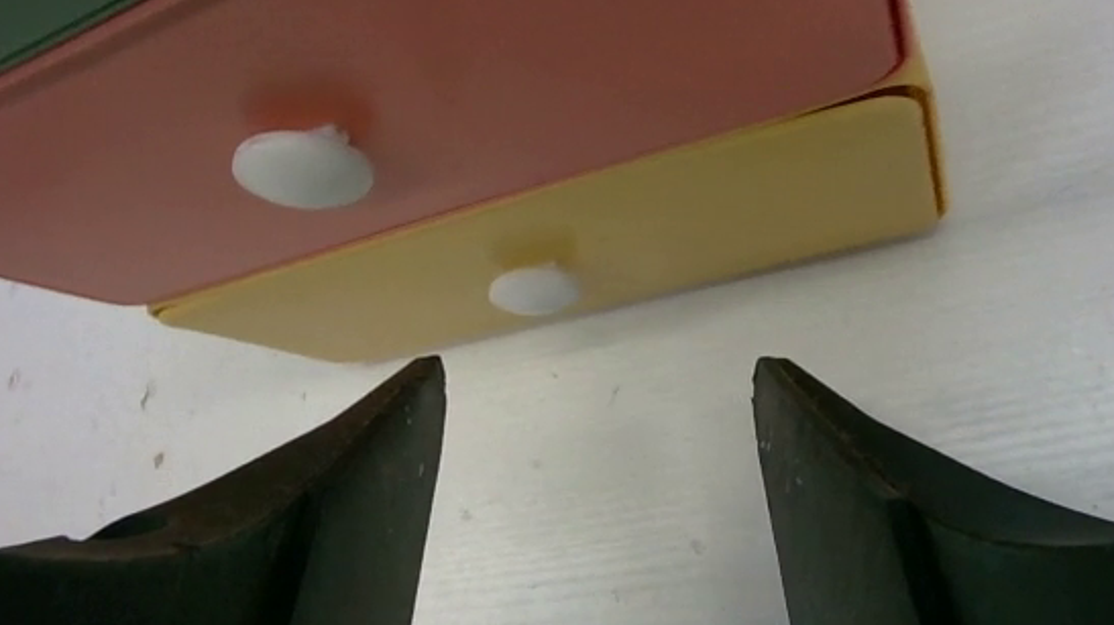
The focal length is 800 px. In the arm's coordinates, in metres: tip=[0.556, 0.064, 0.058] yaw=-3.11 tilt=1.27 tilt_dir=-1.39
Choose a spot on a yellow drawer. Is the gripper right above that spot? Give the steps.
Yellow drawer: pixel (656, 222)
Going straight down, the gripper lands at: (709, 437)
Offset right in the image ≈ 0.008 m (as if seen from straight overhead; perspective puts the point's pixel left of the landing spot)
Offset up in the image ≈ 0.038 m
Image right, in the arm's axes = (cos(yaw), sin(yaw)) = (cos(-3.11), sin(-3.11)) = (-1.000, -0.032)
Image up, in the arm's axes = (-sin(yaw), cos(yaw)) = (0.032, -1.000)
Move = offset right × image right + offset up × image up = 0.008 × (-1.000, -0.032) + 0.038 × (0.032, -1.000) = (-0.007, -0.038) m
Target = tip + move = (0.556, 0.064) + (-0.007, -0.038) = (0.549, 0.026) m
Length of the move = √((-0.007)² + (-0.038)²) = 0.039 m
Lined up (within 0.02 m)? 0.039 ≥ 0.02, so no
